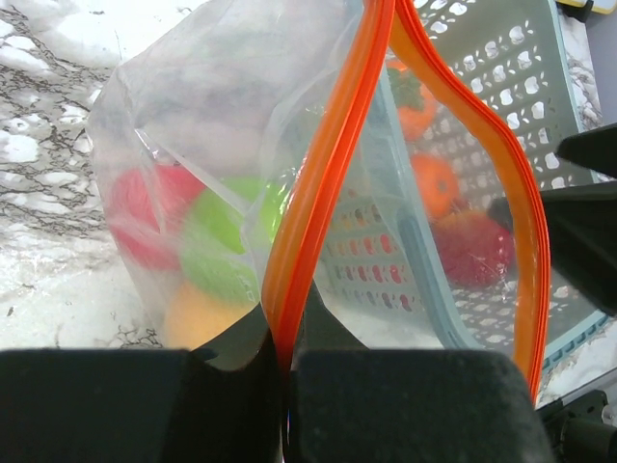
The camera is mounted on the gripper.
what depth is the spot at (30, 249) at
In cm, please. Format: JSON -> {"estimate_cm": 26.9}
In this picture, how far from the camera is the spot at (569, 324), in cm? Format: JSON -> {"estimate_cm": 25.7}
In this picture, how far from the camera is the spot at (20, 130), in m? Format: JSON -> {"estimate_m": 0.274}
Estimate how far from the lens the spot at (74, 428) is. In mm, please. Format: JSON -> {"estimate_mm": 29}
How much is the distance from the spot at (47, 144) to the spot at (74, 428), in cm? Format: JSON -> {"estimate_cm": 32.0}
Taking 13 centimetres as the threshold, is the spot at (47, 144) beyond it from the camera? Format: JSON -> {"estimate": true}
